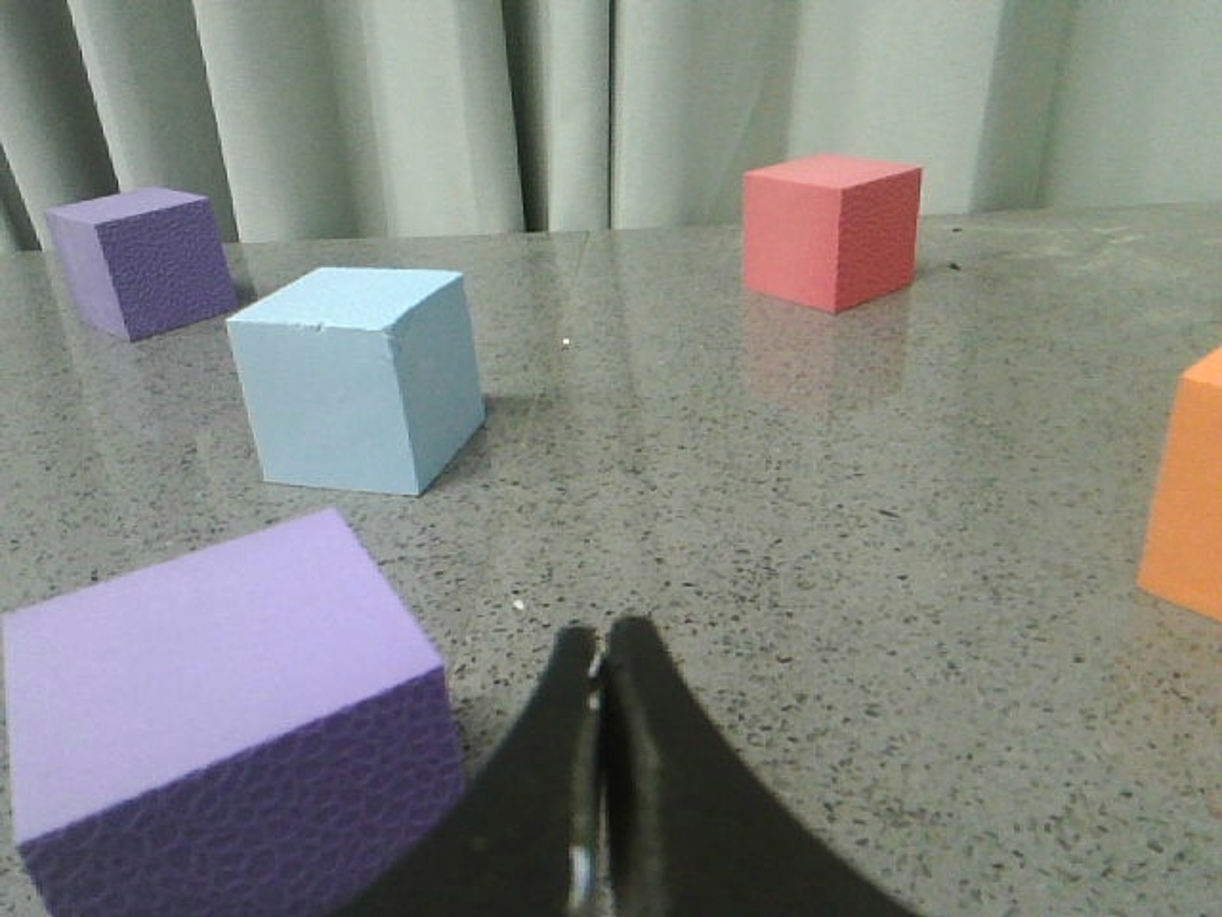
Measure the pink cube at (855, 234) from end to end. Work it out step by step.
Physical size ≈ 8.2 cm
Edges: (745, 234), (915, 234)
Apparent size = 915 - 745 = 170 px
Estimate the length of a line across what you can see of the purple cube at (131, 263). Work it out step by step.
Physical size ≈ 7.9 cm
Edges: (67, 281), (220, 240)
Apparent size = √((220 - 67)² + (281 - 240)²) = 158 px
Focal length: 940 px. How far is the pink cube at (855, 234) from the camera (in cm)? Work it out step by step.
Distance from the camera = focal length · physical size / apparent size = 940 · 8.2 / 170 = 45.3 cm
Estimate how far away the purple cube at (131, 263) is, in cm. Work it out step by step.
Distance from the camera = focal length · physical size / apparent size = 940 · 7.9 / 158 = 47.0 cm
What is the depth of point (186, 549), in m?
0.30
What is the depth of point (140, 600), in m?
0.17
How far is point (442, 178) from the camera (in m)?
0.62
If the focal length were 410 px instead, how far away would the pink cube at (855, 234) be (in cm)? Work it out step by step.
Distance from the camera = focal length · physical size / apparent size = 410 · 8.2 / 170 = 19.8 cm
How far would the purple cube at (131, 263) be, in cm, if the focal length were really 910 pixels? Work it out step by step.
Distance from the camera = focal length · physical size / apparent size = 910 · 7.9 / 158 = 45.5 cm
